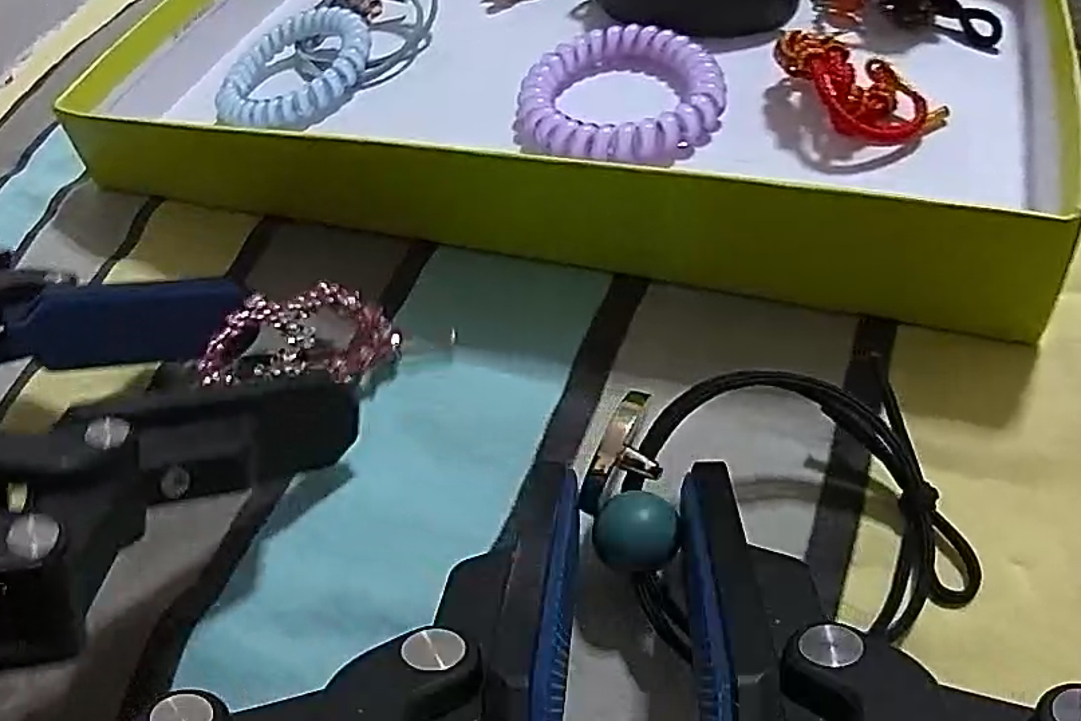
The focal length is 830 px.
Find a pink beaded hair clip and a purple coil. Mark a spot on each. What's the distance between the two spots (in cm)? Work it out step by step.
Pink beaded hair clip: at (288, 318), depth ≈ 16.5 cm
Purple coil: at (661, 51), depth ≈ 21.4 cm
Difference in the image plane ≈ 10.6 cm
Depth difference = 21.4 - 16.5 = 4.9 cm
Total distance = √(difference in the image plane² + depth difference²) = √(10.6² + 4.9²) = 11.7 cm
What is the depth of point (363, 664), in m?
0.07
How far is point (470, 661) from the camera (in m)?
0.08
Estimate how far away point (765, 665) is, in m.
0.08
